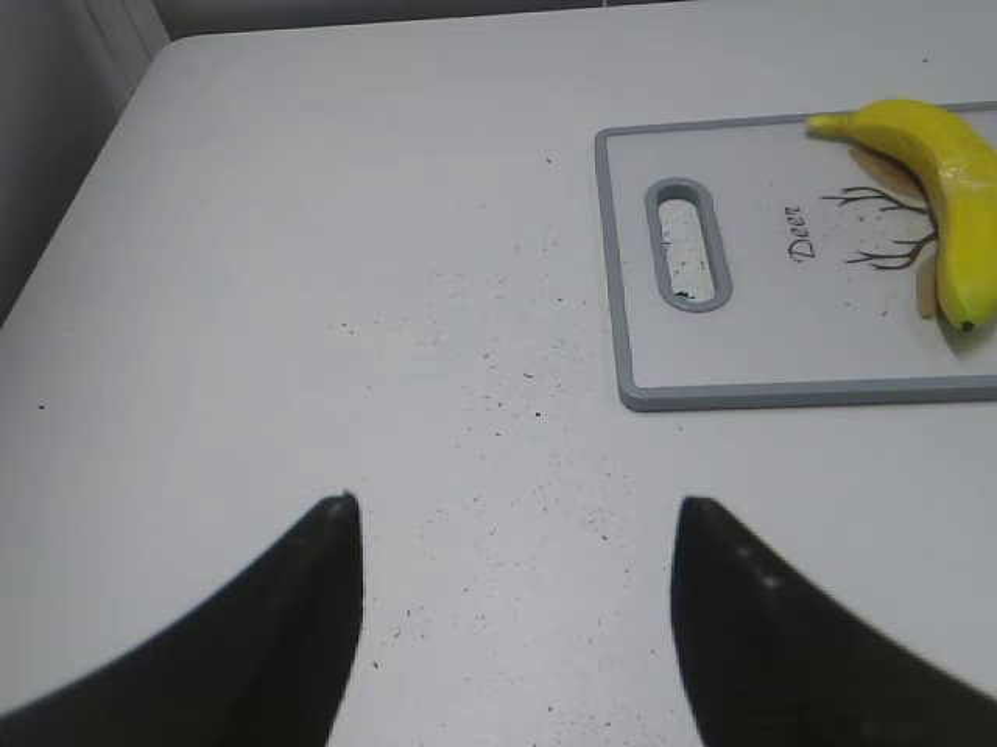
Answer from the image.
Along where the gripper points, the separation between its tips and the plastic banana is 36 centimetres.
To reach the plastic banana, the hand has to go right.
The up/down offset of the plastic banana from the tool axis, in the tool frame, is 3 centimetres up.
